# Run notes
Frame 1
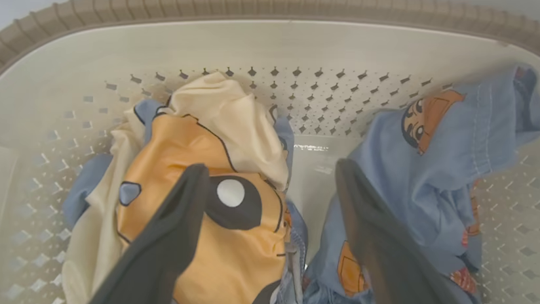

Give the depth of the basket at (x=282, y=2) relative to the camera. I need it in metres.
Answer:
0.125 m
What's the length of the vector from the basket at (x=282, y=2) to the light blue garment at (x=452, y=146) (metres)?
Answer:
0.103 m
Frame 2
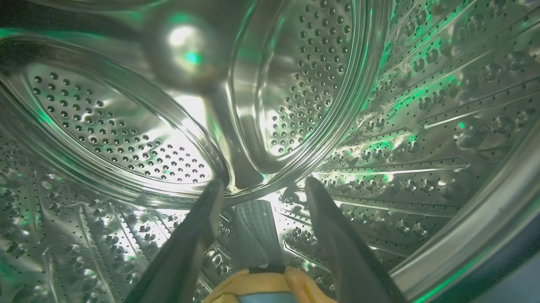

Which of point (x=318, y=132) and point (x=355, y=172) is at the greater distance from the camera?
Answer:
point (x=318, y=132)
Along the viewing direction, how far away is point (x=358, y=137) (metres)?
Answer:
0.268 m
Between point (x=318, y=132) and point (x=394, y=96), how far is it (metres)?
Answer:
0.109 m
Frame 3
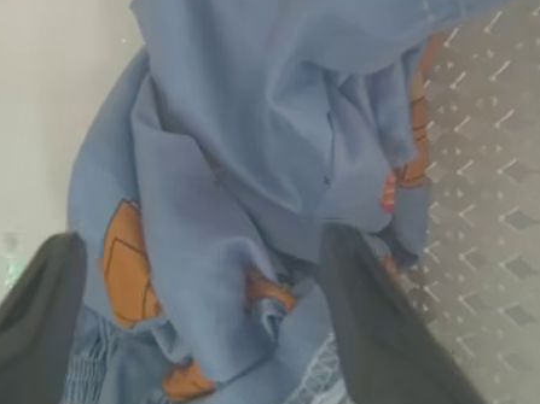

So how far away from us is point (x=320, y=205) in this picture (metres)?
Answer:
0.112 m
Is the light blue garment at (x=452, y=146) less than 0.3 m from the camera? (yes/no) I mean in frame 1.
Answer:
yes
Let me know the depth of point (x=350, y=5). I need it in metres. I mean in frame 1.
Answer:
0.125 m
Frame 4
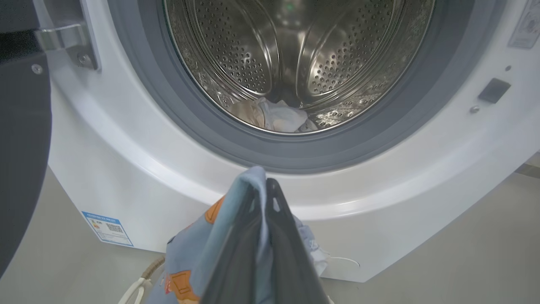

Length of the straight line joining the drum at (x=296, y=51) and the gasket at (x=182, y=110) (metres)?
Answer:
0.336 m
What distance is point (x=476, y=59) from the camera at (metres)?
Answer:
0.175 m
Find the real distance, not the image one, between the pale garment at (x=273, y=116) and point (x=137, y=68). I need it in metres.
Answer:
0.253 m
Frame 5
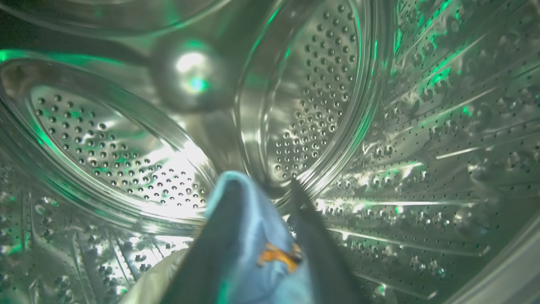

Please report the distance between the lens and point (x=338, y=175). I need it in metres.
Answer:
0.289 m
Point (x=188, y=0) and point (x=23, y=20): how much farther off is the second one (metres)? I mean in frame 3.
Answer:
0.072 m
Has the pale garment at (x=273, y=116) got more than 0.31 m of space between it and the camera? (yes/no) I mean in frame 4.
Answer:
yes
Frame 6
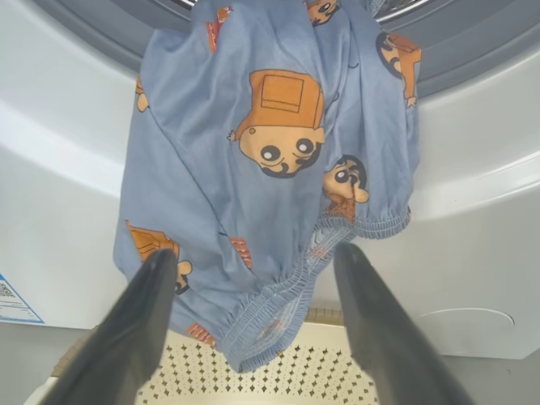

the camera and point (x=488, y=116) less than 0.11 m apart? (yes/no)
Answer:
no
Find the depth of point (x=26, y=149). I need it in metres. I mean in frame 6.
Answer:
0.226 m
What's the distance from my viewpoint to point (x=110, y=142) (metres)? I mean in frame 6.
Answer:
0.236 m
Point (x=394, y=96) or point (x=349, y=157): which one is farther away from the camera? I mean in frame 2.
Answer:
point (x=349, y=157)
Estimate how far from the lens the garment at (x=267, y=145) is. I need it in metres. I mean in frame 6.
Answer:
0.175 m
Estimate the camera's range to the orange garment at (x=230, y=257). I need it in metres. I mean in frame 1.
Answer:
0.163 m
